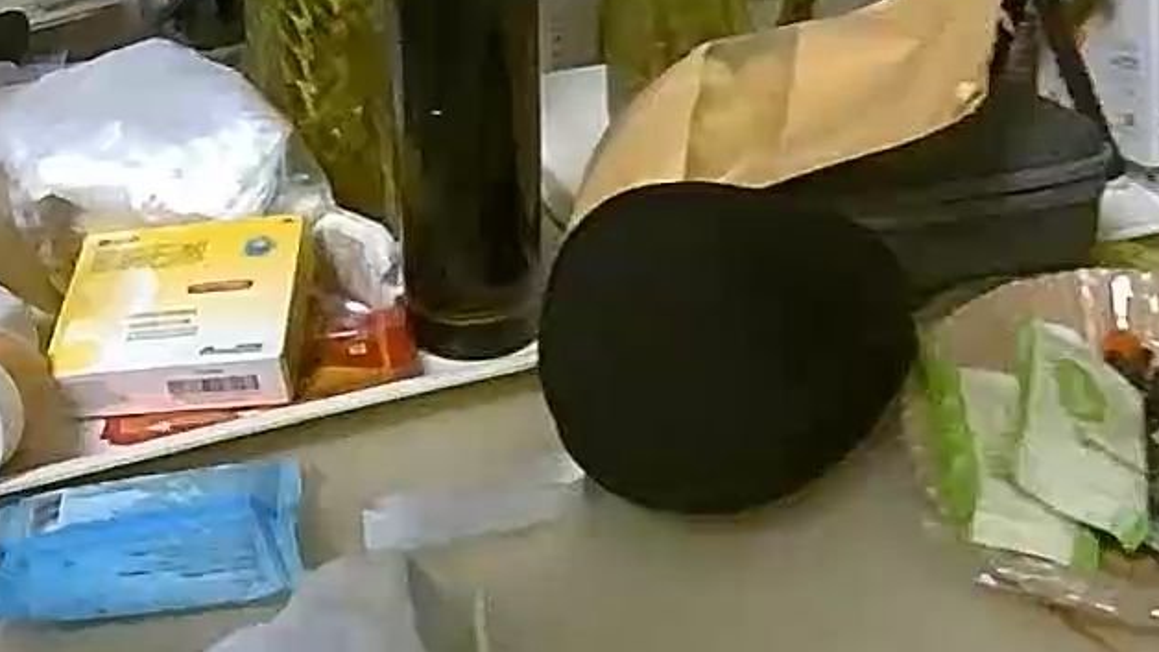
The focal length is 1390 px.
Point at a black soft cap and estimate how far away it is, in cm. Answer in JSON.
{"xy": [726, 340], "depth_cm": 49.1}
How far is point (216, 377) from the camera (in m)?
0.566
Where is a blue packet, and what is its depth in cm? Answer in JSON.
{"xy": [192, 542], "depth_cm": 50.3}
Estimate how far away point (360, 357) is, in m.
0.598
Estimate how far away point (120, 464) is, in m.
0.541
